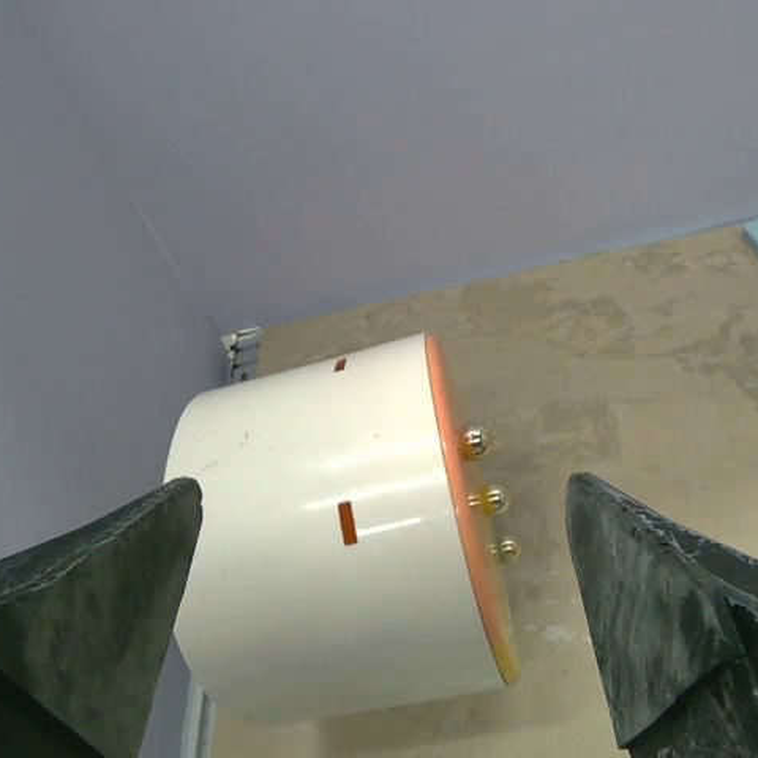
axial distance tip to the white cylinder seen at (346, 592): 51 mm.
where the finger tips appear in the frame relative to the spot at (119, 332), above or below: Below.
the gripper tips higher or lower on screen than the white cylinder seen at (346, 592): Higher.
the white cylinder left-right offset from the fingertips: Left: 27 mm.
